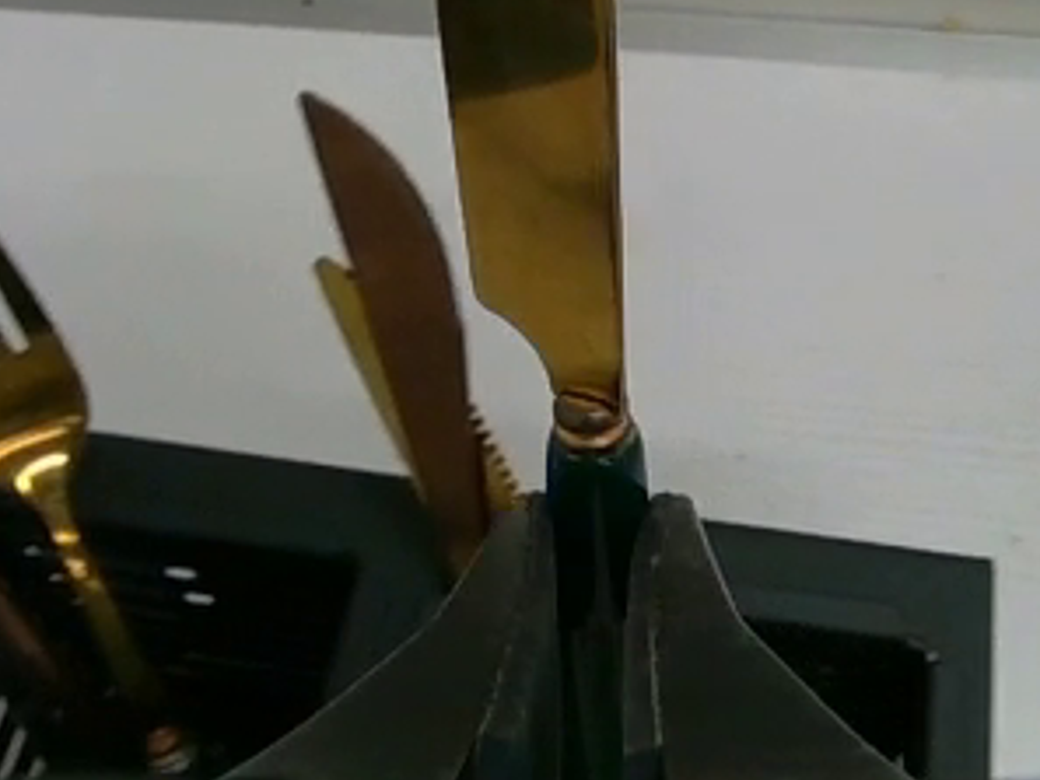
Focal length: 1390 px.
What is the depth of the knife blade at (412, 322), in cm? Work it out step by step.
Real span: about 1.2 cm
Opposite edges: (371, 335), (455, 310)
Apparent span = sqrt((455 - 371)^2 + (335 - 310)^2) = 88 px
Depth = focal length * real span / apparent span = 1390 * 1.2 / 88 = 19.0 cm
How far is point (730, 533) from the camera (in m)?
0.22
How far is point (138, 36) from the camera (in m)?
0.44
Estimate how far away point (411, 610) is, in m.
0.21
